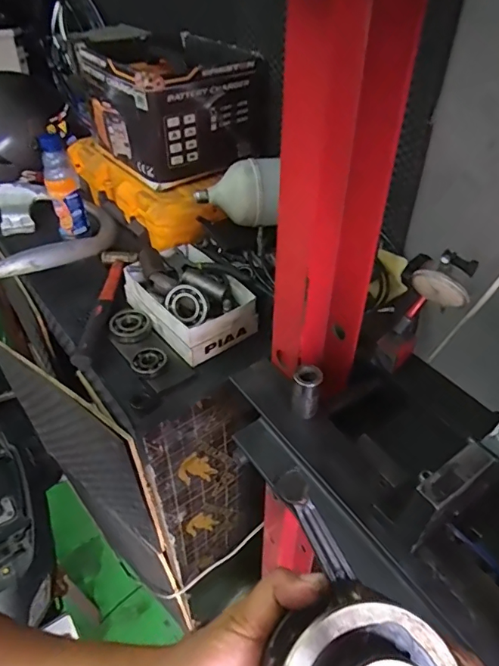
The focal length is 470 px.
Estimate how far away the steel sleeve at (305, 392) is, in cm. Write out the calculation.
Edges: (311, 365), (302, 418)
True size ≈ 5.6 cm
Size in pixels = sqrt((311 - 302)^2 + (418 - 365)^2) = 54 px
Depth = focal length * true size / size in pixels = 470 * 5.6 / 54 = 48.7 cm
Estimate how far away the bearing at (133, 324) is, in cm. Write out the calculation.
Edges: (108, 326), (152, 326)
True size ≈ 7.3 cm
Size in pixels = 152 - 108 = 44 px
Depth = focal length * true size / size in pixels = 470 * 7.3 / 44 = 78.0 cm
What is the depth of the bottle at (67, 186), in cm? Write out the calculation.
Edges: (46, 133), (80, 238)
True size ≈ 22.4 cm
Size in pixels = sqrt((80 - 46)^2 + (238 - 133)^2) = 110 px
Depth = focal length * true size / size in pixels = 470 * 22.4 / 110 = 95.7 cm
